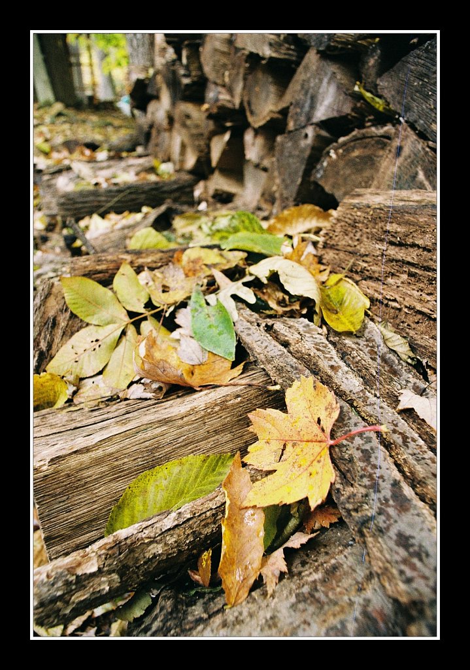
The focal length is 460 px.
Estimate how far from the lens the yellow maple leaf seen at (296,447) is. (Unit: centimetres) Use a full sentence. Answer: The camera sees the yellow maple leaf seen at (296,447) at a depth of 36.1 cm.
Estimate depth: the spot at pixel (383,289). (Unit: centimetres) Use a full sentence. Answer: From the viewpoint of this photo, the spot at pixel (383,289) is 47.4 cm away.
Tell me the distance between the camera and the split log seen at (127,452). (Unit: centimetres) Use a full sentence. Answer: From the lens, the split log seen at (127,452) is about 41.2 cm away.
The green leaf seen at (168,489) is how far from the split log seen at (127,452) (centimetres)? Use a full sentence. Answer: The straight-line distance between the split log seen at (127,452) and the green leaf seen at (168,489) is 5.0 cm.
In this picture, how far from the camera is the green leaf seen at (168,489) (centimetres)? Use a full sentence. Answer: The estimated depth of the green leaf seen at (168,489) from the camera is 39.7 cm.
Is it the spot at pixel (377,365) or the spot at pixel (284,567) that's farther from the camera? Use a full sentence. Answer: From the camera's viewpoint, the farther of the spot at pixel (377,365) and the spot at pixel (284,567) is the spot at pixel (377,365).
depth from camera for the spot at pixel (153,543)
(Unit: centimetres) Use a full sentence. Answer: Along the camera's viewing axis, the spot at pixel (153,543) is 34.7 cm out.
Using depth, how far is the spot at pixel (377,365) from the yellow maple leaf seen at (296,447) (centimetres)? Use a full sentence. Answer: In the real scene, the spot at pixel (377,365) and the yellow maple leaf seen at (296,447) are separated by 11.8 cm, point to point.
